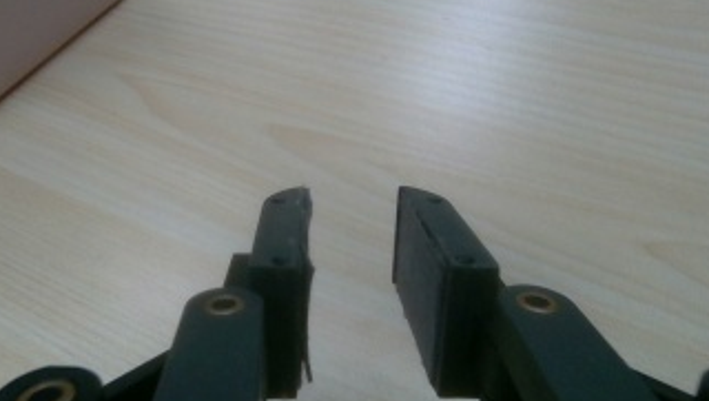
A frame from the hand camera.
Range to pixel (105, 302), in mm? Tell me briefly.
The depth of pixel (105, 302) is 150 millimeters.
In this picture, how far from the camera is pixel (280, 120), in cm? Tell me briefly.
The distance between the lens and pixel (280, 120) is 20.3 centimeters.
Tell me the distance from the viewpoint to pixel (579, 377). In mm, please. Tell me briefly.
Pixel (579, 377) has a depth from the camera of 58 millimeters.
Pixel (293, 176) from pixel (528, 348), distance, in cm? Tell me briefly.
The estimated distance from pixel (528, 348) to pixel (293, 176) is 13.2 centimeters.
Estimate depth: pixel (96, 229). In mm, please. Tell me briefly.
Along the camera's viewing axis, pixel (96, 229) is 167 millimeters out.
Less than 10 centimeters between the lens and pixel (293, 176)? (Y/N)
N
